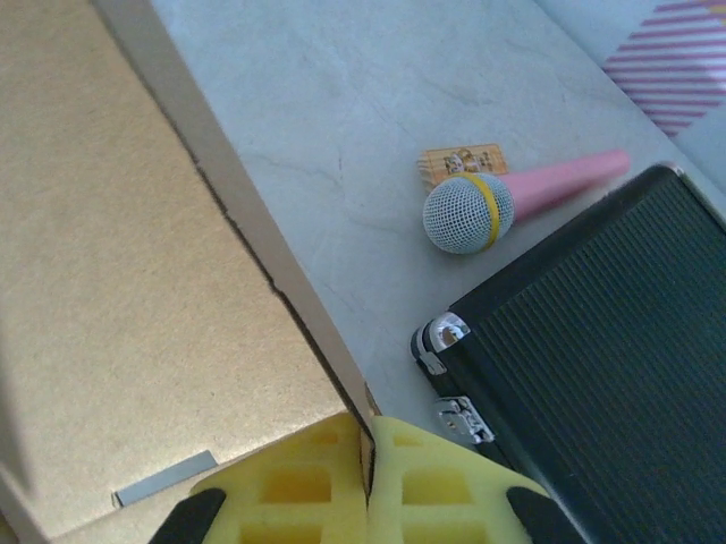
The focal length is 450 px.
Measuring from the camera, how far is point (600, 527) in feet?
0.664

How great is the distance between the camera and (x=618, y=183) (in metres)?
0.345

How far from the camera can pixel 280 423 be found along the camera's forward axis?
247mm

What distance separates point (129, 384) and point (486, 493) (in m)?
0.226

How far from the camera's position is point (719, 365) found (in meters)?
0.239

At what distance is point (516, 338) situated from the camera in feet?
0.733

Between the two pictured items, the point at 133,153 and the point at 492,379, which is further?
the point at 133,153

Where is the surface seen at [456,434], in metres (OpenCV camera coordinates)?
(0.054, 0.088, 0.244)

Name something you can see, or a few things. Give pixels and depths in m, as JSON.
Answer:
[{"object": "black rectangular case", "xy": [613, 363], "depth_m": 0.228}, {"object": "small tan card", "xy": [458, 162], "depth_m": 0.311}]

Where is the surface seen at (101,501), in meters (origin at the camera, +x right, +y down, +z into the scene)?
(-0.128, 0.114, 0.221)

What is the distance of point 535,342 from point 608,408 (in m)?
0.048

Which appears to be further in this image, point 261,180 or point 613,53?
point 613,53

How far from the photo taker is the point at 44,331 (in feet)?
0.774

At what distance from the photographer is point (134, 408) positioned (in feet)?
0.771

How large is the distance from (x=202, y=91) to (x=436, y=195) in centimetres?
17.8

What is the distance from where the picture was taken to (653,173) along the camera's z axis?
0.275m

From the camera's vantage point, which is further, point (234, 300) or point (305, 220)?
point (305, 220)

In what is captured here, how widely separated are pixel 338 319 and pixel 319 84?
17.6cm
